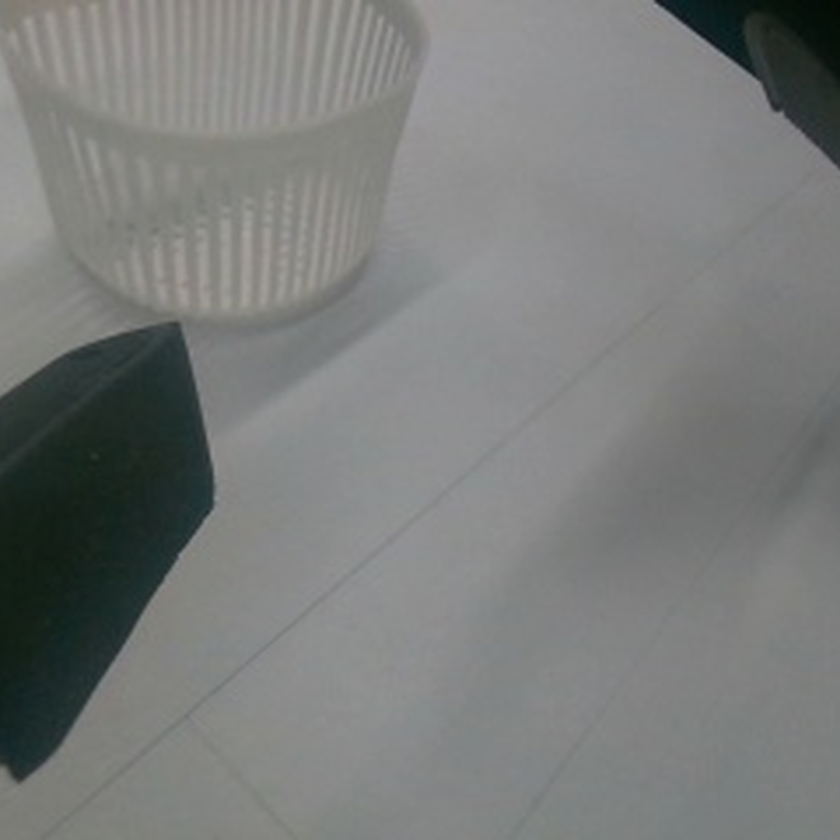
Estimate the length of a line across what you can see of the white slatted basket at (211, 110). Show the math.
True size: about 11.3 cm
Edges: (40, 161), (390, 161)
Size in pixels = 390 - 40 = 350 px
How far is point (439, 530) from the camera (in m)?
0.272
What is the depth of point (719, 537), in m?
0.312
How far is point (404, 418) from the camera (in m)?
0.295
